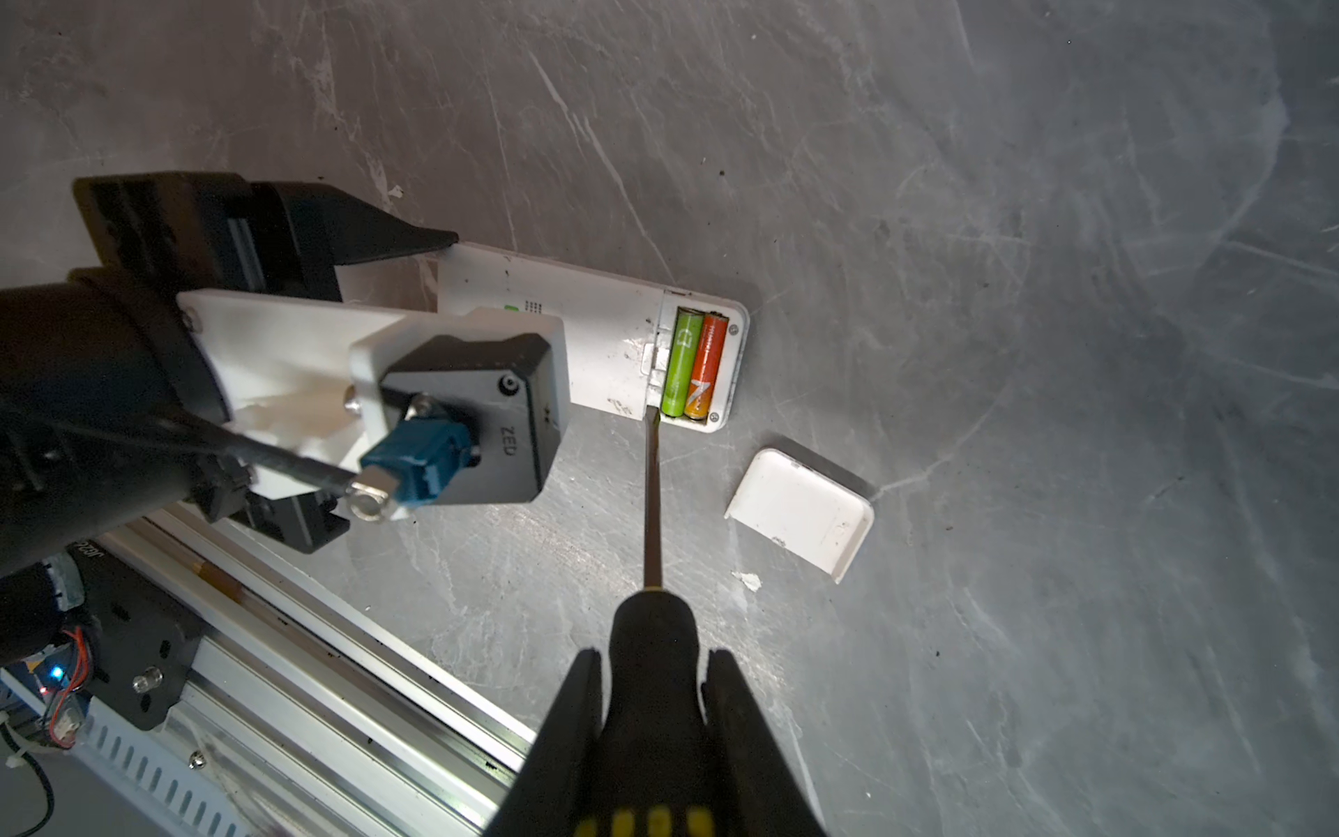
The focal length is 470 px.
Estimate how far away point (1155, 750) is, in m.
0.196
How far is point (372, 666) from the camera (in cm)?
26.3
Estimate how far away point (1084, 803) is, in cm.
20.1
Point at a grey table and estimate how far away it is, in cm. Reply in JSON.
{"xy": [1015, 290], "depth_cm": 19.5}
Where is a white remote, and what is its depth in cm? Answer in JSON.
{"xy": [579, 326], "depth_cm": 20.2}
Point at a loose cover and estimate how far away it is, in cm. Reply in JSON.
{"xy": [800, 511], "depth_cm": 21.2}
